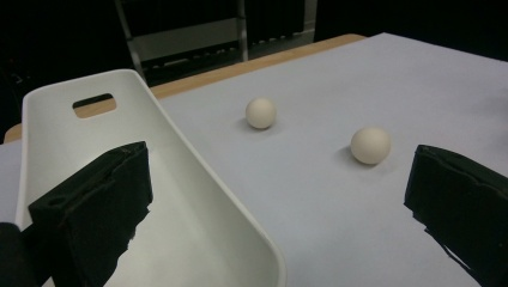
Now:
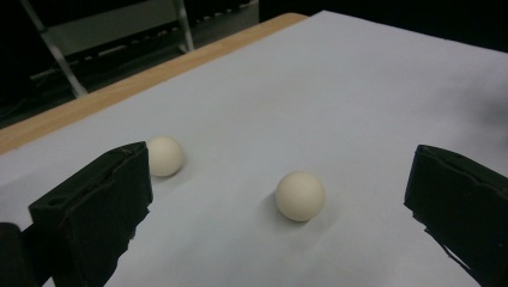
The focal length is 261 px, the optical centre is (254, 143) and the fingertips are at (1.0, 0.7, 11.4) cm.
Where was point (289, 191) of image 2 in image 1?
[363, 139]
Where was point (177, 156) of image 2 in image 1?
[273, 112]
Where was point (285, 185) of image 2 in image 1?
[360, 135]
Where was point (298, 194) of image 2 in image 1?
[370, 140]
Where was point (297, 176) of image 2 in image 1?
[369, 129]
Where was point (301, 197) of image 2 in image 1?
[373, 142]
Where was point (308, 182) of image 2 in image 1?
[378, 133]
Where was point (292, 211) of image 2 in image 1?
[364, 153]
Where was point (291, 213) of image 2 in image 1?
[363, 156]
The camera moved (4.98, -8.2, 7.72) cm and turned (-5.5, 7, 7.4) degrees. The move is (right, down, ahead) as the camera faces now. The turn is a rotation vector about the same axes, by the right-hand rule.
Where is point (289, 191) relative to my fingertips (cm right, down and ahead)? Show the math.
Same point in image 1: (363, 139)
Lens distortion: small
Corrected for the turn = (363, 139) rotated by (5.5, -7, -7.4) degrees = (325, 103)
Parallax in y = 103 - 191 = -88 px
Pixels from centre = 103 - 143 = -40 px
Depth = (focal length * move down - pixels from centre * move ahead) / parallax = (261 * (-8.2) - (-40) * 7.72) / (-88) = (-2140.2 - (-308.8)) / (-88) = -1831.4 / (-88) = 20.8 cm
Right of the camera = (x - centre x) * depth / focal length = (289 - 254) * 20.8 / 261 = 2.8 cm
Down from the camera = (y - centre y) * depth / focal length = (191 - 143) * 20.8 / 261 = 3.8 cm
Offset = (right, down, depth) - fingertips = (2.8, 3.8, 20.8) - (1.0, 0.7, 11.4) = (1.8, 3.1, 9.4) cm
Would the fingertips close on that exact spot? no
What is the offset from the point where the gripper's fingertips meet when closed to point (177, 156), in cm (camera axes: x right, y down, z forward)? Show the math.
Same point in image 1: (273, 112)
Lens distortion: small
Corrected for the turn = (273, 112) rotated by (5.5, -7, -7.4) degrees = (235, 86)
Parallax in y = 86 - 156 = -70 px
Pixels from centre = 86 - 143 = -57 px
Depth = (focal length * move down - pixels from centre * move ahead) / parallax = (261 * (-8.2) - (-57) * 7.72) / (-70) = (-2140.2 - (-440.04)) / (-70) = -1700.16 / (-70) = 24.3 cm
Right of the camera = (x - centre x) * depth / focal length = (177 - 254) * 24.3 / 261 = -7.2 cm
Down from the camera = (y - centre y) * depth / focal length = (156 - 143) * 24.3 / 261 = 1.2 cm
Offset = (right, down, depth) - fingertips = (-7.2, 1.2, 24.3) - (1.0, 0.7, 11.4) = (-8.2, 0.5, 12.9) cm
Would the fingertips close on that exact spot? no
